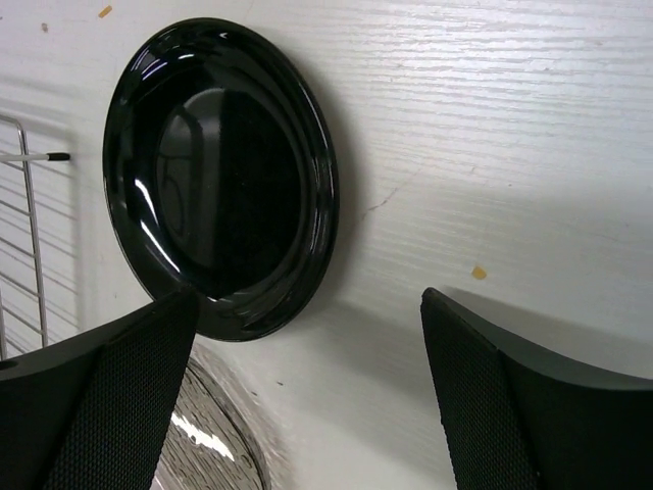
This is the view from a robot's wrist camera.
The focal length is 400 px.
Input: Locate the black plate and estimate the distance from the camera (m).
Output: (219, 174), 0.197 m
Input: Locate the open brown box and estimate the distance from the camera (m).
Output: The camera can't see the open brown box from here.
